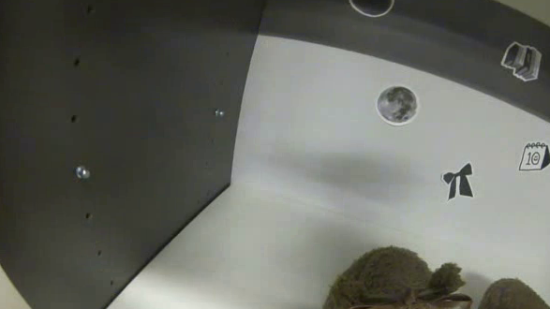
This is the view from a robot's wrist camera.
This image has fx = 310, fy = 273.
Compute the depth of point (x=286, y=302) in camera coordinates.
Options: 8.1 inches | 0.8 inches | 1.7 inches | 3.7 inches
Answer:
8.1 inches
what depth is point (x=469, y=57) at
Options: 21.3 inches | 9.3 inches | 6.2 inches | 14.1 inches
Answer:
9.3 inches
Distance of point (x=307, y=197) from the lens?
Options: 56.9 inches | 28.3 inches | 14.1 inches
Answer:
14.1 inches
What is the true 3D distance from point (x=120, y=240) to point (x=282, y=152)?
Options: 8.3 inches | 16.7 inches
Answer:
8.3 inches
So which is further, point (x=240, y=74) or point (x=120, y=240)?
Options: point (x=120, y=240) | point (x=240, y=74)
Answer:
point (x=240, y=74)
For this image, determine the depth of point (x=542, y=46).
Options: 18.2 inches | 7.8 inches | 11.9 inches
Answer:
7.8 inches
Where along the depth axis is point (x=282, y=152), counting from the camera?
Options: 13.6 inches | 23.0 inches
Answer:
13.6 inches
